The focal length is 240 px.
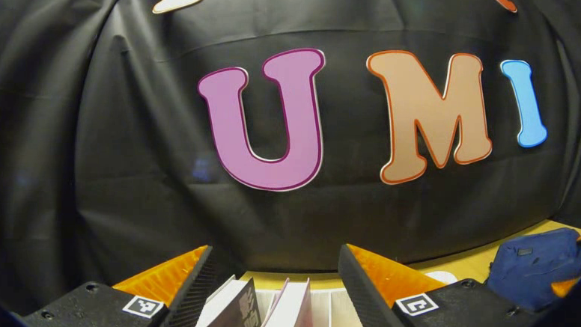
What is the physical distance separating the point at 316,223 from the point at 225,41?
52.7 centimetres

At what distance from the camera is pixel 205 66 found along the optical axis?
49.1 cm

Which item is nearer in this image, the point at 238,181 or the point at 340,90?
the point at 340,90

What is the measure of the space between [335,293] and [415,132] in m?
0.38

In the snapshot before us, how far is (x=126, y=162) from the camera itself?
48.7cm

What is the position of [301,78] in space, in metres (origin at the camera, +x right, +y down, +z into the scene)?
(0.020, -0.170, 0.397)

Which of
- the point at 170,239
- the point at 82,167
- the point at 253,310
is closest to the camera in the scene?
the point at 253,310

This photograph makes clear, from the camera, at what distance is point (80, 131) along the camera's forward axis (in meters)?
0.42

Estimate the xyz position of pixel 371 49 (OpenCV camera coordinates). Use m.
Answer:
(0.181, -0.274, 0.444)

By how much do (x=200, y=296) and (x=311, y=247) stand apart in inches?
19.96

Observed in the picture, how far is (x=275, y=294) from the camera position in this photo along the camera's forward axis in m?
0.29

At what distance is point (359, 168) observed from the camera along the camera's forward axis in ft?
1.60

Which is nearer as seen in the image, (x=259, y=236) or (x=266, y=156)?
(x=266, y=156)

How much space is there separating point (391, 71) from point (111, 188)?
712mm

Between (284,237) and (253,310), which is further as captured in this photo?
(284,237)

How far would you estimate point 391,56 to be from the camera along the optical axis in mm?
424

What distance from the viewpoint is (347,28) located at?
0.44 metres

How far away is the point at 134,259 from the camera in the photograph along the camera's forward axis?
1.580 feet

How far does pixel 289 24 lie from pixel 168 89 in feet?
1.11

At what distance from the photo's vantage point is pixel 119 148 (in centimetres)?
47.5

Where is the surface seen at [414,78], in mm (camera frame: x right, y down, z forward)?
(267, -196, 432)

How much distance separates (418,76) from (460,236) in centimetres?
47.5

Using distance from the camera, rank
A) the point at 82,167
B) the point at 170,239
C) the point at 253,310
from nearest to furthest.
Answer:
the point at 253,310, the point at 82,167, the point at 170,239
